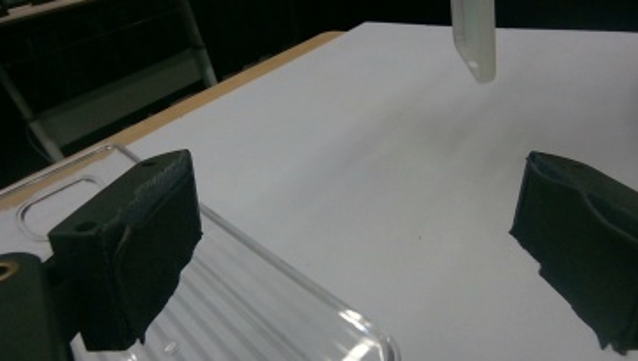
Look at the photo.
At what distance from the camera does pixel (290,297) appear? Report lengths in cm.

Close to 23.0 centimetres.

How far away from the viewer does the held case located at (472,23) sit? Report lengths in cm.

Estimated at 23.0 centimetres.

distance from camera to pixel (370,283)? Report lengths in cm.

It's roughly 22.7 centimetres from the lens.

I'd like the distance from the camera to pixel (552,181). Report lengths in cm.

8.4 centimetres or so.

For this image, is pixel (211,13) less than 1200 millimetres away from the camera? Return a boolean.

False

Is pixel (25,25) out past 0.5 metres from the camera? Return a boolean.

True

